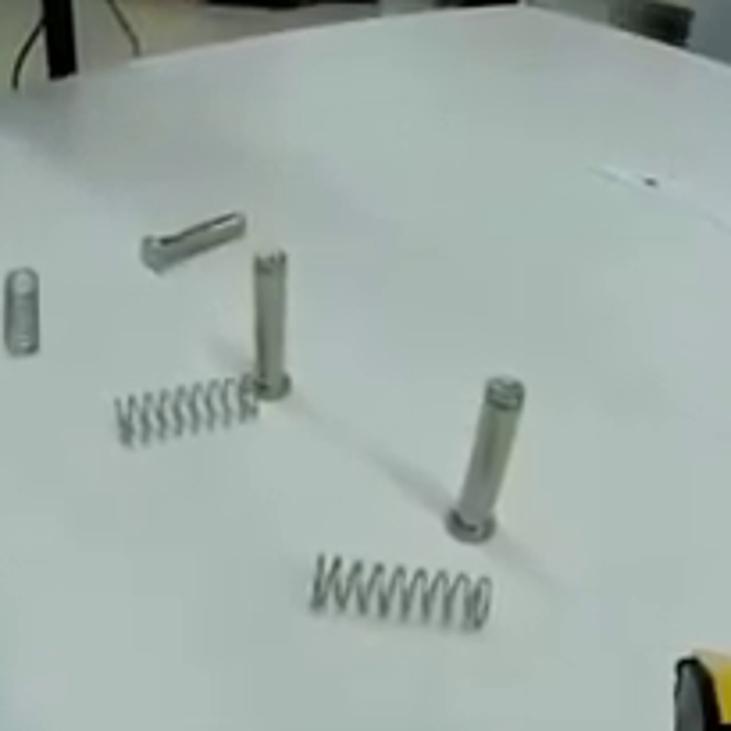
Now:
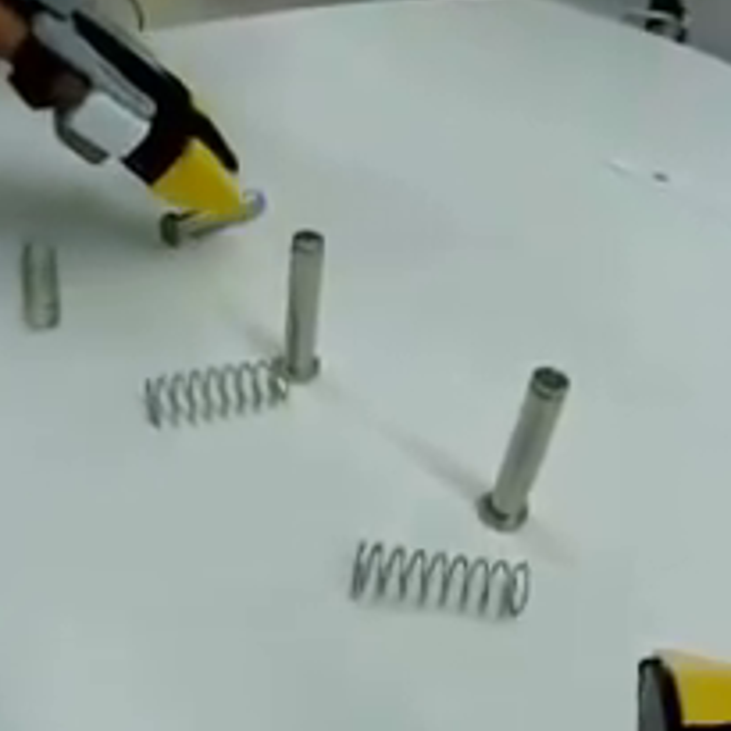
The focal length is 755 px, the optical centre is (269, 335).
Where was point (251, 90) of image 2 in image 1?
[240, 113]
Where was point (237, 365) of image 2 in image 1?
[206, 383]
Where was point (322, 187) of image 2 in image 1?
[305, 206]
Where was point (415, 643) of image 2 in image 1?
[374, 655]
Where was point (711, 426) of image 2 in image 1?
[693, 430]
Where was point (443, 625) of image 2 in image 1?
[408, 639]
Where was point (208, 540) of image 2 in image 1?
[172, 555]
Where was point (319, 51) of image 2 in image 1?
[309, 72]
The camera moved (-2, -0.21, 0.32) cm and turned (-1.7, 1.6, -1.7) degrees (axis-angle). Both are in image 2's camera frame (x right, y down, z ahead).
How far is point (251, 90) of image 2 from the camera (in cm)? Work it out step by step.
Same point in image 1: (240, 113)
Lens distortion: too large to triangulate
Estimated depth ≈ 57.0 cm
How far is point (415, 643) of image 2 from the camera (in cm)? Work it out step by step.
Same point in image 1: (374, 655)
Lens distortion: too large to triangulate
Estimated depth ≈ 19.9 cm
